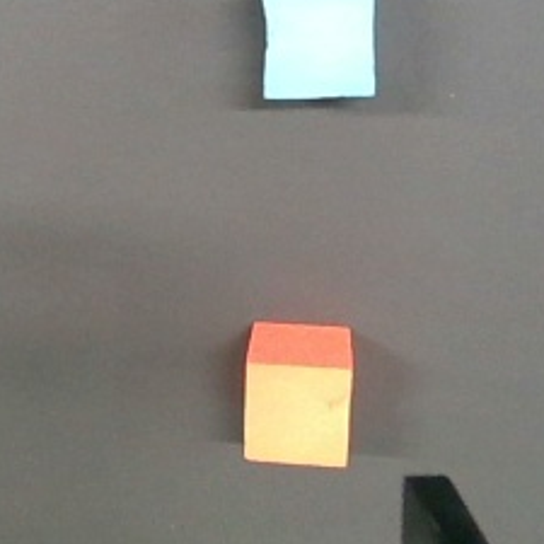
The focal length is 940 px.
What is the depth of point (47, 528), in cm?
65.1
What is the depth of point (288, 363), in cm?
53.8
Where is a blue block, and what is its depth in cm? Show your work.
Pixel: (317, 13)
Opposite edges: (268, 38), (374, 36)
Span in the image = √((374 − 268)² + (38 − 36)²) = 106 px
Real span ≈ 5.5 cm
Distance from the camera = focal length × real span ÷ span in the image = 940 × 5.5 ÷ 106 = 48.8 cm
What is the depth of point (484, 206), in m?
0.553
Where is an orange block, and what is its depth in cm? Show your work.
Pixel: (296, 363)
Opposite edges: (295, 462), (301, 324)
Span in the image = √((301 − 295)² + (462 − 324)²) = 138 px
Real span ≈ 8.3 cm
Distance from the camera = focal length × real span ÷ span in the image = 940 × 8.3 ÷ 138 = 56.5 cm
